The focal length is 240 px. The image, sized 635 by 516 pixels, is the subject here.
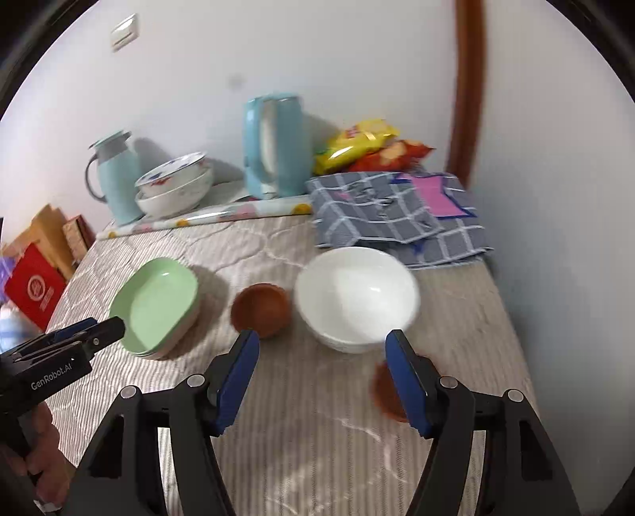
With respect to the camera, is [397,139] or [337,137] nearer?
[397,139]

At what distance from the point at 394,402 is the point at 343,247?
18.5 centimetres

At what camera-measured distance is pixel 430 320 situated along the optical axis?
0.910ft

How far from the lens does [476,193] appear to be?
1.632 feet

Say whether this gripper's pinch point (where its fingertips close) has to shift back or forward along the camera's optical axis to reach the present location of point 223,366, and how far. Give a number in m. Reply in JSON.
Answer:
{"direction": "back", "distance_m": 0.050}

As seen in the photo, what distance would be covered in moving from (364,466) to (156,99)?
79.1 cm

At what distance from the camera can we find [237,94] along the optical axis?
1.393 ft

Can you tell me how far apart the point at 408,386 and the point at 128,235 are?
0.631 m

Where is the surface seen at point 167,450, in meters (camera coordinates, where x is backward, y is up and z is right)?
(-0.173, -0.199, -0.172)

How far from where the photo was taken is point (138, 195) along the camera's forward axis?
426mm

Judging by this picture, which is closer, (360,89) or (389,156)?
(389,156)

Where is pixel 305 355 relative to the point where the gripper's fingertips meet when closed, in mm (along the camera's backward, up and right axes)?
(-128, -57, -19)

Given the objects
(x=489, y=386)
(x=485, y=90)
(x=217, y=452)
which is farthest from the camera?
(x=485, y=90)

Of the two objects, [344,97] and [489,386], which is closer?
[489,386]

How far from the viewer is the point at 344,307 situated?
27.5 cm

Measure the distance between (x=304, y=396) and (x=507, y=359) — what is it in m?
0.250

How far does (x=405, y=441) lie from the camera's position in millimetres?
185

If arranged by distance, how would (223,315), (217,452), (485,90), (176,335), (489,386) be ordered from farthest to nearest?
(485,90) → (223,315) → (176,335) → (489,386) → (217,452)

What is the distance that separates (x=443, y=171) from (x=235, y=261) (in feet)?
1.871

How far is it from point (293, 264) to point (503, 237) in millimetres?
436

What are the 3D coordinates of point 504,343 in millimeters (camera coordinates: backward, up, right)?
(-241, -94, 235)

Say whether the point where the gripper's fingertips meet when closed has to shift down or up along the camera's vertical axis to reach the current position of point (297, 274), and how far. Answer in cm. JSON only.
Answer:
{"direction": "up", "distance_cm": 3.0}

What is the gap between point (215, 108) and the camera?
1.442 ft

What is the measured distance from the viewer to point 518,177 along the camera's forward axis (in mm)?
328

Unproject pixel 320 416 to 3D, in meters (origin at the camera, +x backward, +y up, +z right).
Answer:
(-0.211, -0.144, -0.002)

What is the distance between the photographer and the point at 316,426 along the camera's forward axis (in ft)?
0.668

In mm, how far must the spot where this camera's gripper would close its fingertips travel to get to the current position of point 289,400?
139
